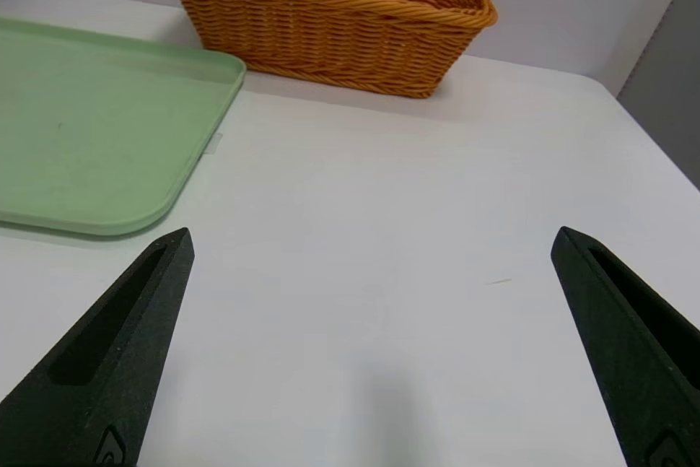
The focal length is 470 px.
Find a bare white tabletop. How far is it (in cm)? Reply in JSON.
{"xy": [370, 216], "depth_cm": 30.6}
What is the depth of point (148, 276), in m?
0.098
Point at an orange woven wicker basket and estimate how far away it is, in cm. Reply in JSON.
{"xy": [341, 43], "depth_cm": 41.0}
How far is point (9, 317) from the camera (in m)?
0.213
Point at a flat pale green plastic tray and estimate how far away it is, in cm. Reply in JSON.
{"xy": [24, 130], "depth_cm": 31.9}
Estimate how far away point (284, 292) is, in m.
0.247
